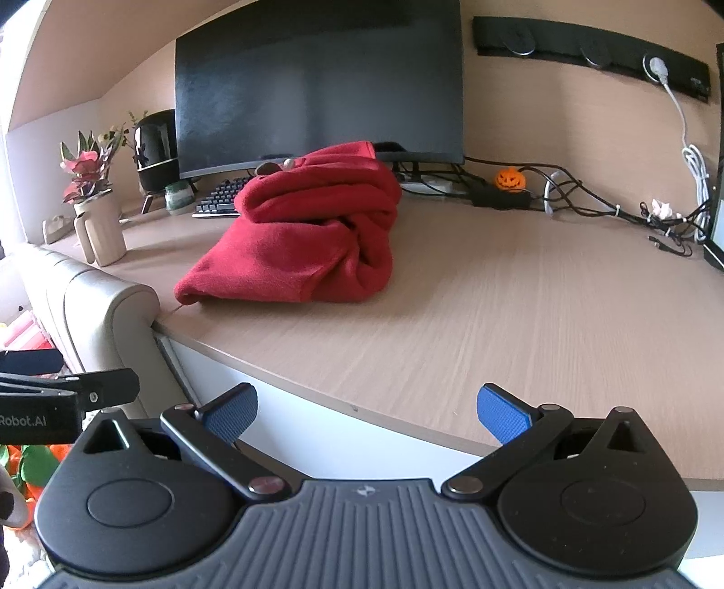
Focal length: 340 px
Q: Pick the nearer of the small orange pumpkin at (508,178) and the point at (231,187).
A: the small orange pumpkin at (508,178)
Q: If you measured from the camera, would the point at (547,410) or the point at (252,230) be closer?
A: the point at (547,410)
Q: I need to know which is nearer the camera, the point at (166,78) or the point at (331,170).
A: the point at (331,170)
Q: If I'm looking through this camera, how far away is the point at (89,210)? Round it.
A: 49 cm
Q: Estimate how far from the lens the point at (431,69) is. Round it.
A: 50 cm
